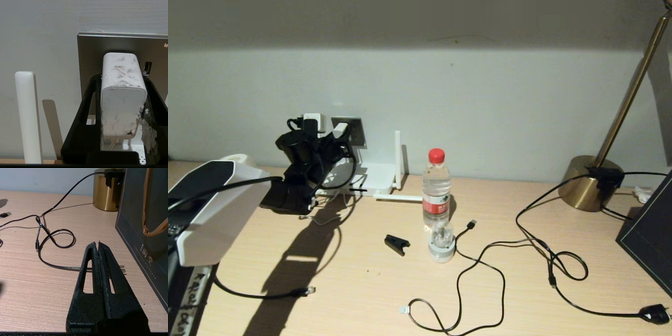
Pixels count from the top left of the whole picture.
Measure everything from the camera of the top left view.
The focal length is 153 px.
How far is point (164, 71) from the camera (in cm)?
14.0
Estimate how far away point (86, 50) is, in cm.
12.8
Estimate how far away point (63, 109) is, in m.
0.173
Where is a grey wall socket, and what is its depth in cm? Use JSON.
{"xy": [162, 67], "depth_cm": 13.8}
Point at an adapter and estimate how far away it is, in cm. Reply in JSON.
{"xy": [123, 93], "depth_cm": 9.5}
